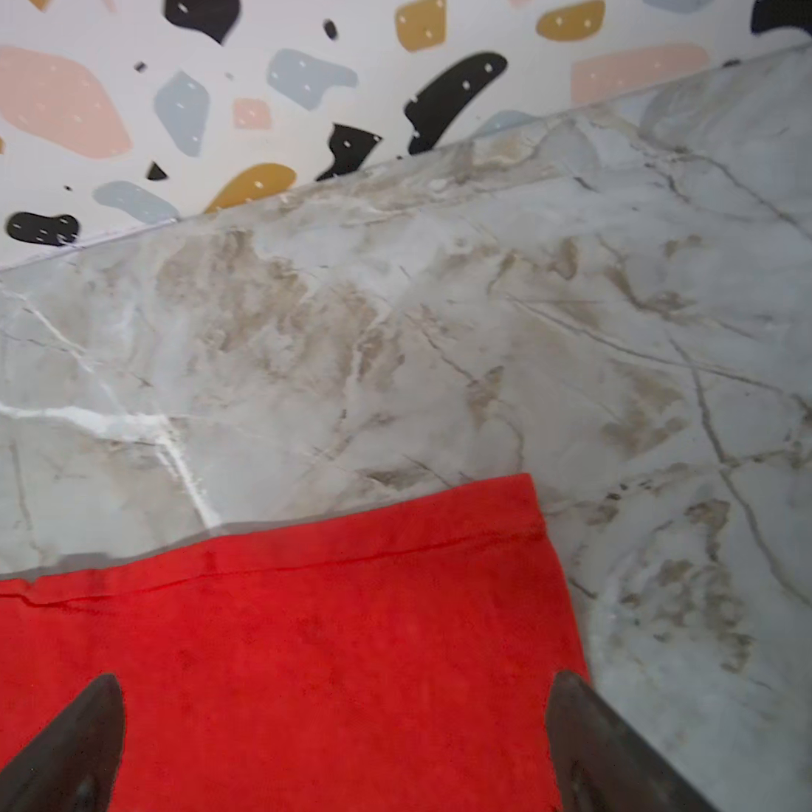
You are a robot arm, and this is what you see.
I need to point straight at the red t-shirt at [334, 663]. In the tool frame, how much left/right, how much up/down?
Right: 1 mm; down: 55 mm
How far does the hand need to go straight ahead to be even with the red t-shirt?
50 mm
